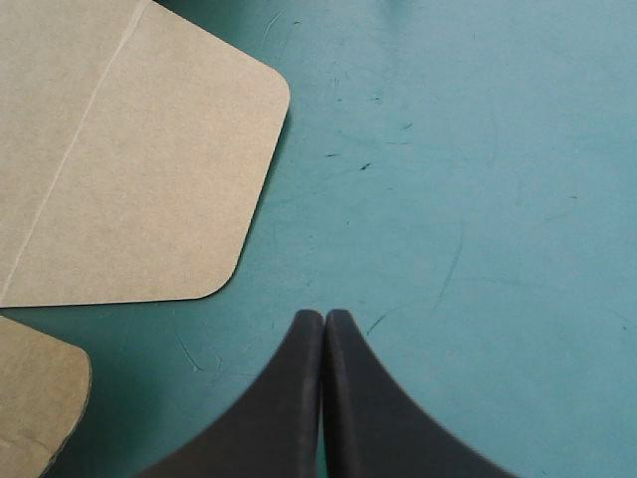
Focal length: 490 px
(1) How far does the brown cut-board box @ <140, 123> sit to either side of the jaws (millimeters)? Just the number. Count right as positive.
Solution: -94
(2) As viewed from the wrist camera, by how much is the brown cut-board box @ <140, 123> above or below the gripper's line (millimeters)? Just the number. Use signs: + is down.
Solution: -27
(3) Please estimate how far the brown cut-board box @ <140, 123> lies ahead of the gripper tips along its pointing axis. Answer in millimeters. Just the number.
Solution: 154
